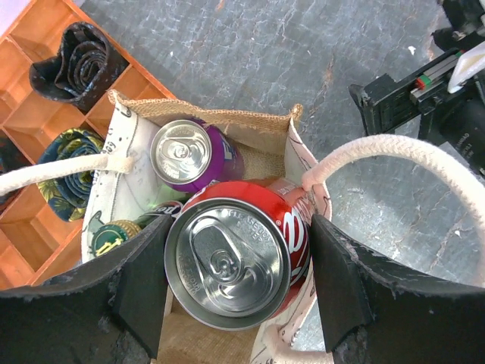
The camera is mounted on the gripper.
Q1. Looking at the red can at pixel (x=248, y=214), how wide is it? (in centimetres) Leave out the unit.
A1. 6.0

Q2. Could you work out the distance between the red can at pixel (x=248, y=214) and the purple can at pixel (x=192, y=155)? (in centimetres) Leave out the unit.
A2. 13.9

Q3. whats closer to the camera the purple can at pixel (x=192, y=155) or the orange compartment tray
A3. purple can

Q4. Could you estimate how far the red can at pixel (x=248, y=214) is from the camera? (in centimetres) Leave out the unit.
A4. 11.4

